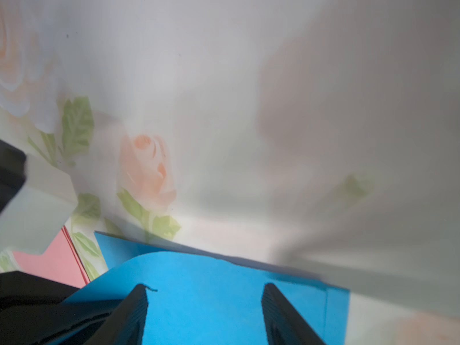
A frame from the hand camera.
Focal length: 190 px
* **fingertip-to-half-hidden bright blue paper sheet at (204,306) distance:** 6 centimeters
